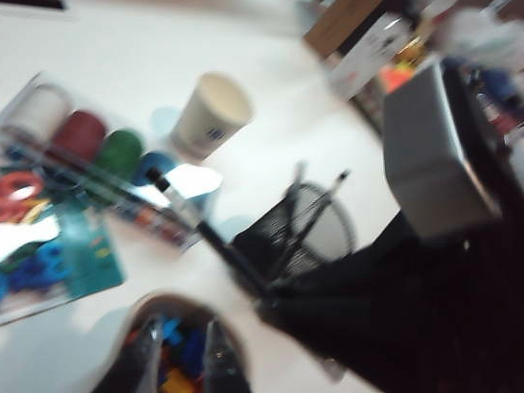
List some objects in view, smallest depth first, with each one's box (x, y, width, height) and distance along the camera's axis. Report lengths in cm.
black mesh pen holder: [232, 183, 122, 100]; 41.5 cm
white paper cup: [171, 73, 82, 86]; 46.6 cm

